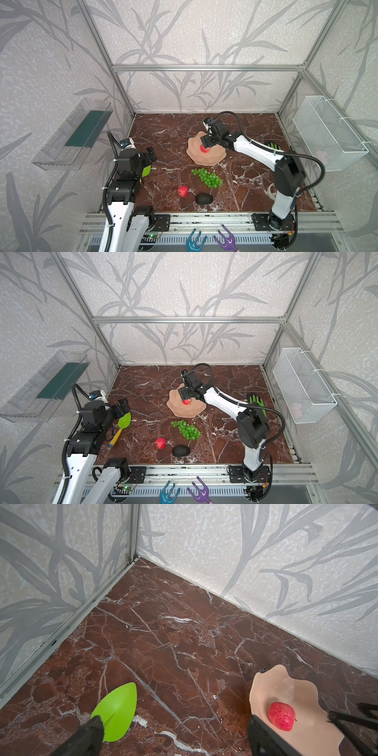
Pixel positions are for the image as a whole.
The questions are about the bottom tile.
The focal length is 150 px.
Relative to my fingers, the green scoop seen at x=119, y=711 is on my left.
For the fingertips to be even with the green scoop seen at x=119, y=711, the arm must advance 14.2 centimeters.
